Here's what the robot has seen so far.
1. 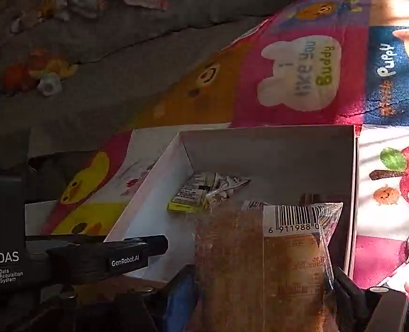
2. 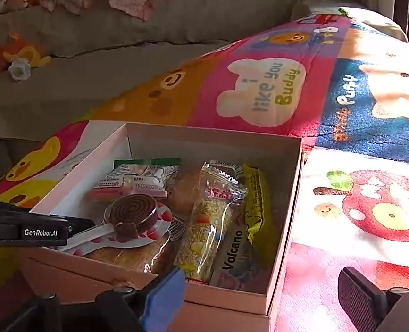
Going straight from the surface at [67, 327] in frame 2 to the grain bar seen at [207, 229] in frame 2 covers 18.7cm.
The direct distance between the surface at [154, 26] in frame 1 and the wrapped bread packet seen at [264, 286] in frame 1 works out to 156.5cm.
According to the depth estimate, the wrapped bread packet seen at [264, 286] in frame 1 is 11.3cm from the camera.
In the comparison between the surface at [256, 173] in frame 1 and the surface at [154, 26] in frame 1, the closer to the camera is the surface at [256, 173] in frame 1.
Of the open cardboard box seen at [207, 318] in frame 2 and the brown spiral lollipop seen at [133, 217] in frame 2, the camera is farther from the brown spiral lollipop.
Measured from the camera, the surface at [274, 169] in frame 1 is 37.3cm away.
